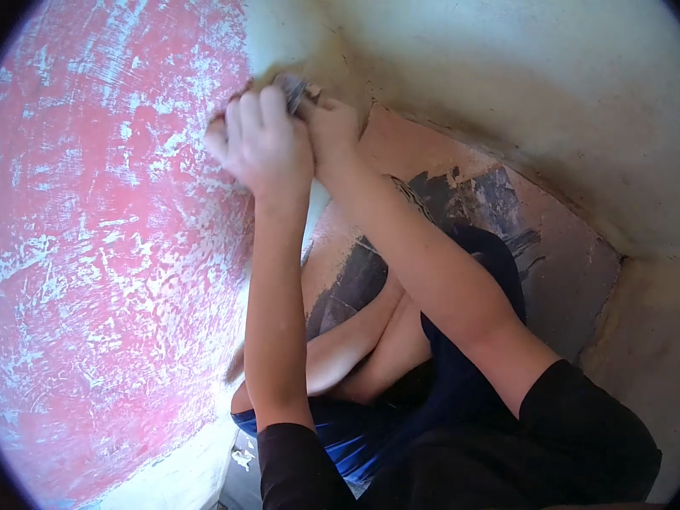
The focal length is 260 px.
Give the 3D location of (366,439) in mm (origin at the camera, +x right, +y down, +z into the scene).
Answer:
(48, 355, 410)

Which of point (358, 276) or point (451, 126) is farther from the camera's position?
point (358, 276)

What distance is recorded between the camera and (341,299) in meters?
0.564

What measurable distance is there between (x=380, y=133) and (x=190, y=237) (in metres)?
0.432

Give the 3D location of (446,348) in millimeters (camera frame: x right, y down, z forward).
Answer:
(164, 145, 362)

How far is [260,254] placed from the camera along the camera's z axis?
27.2 cm

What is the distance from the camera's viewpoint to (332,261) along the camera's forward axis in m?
0.569

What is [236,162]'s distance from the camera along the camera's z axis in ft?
0.705

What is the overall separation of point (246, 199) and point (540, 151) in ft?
1.456

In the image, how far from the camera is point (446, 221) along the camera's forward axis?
484 millimetres

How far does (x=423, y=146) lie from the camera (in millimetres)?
492

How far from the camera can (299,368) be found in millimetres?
290

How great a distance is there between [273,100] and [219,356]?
41.9 centimetres

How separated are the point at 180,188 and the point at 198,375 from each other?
32.6 cm

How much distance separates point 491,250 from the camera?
0.294 metres

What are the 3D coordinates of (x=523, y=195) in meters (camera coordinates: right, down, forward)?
(0.373, -0.123, 0.429)

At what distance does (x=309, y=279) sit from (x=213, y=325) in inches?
10.34

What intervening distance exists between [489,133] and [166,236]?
0.490 meters

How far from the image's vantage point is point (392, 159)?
51.3cm
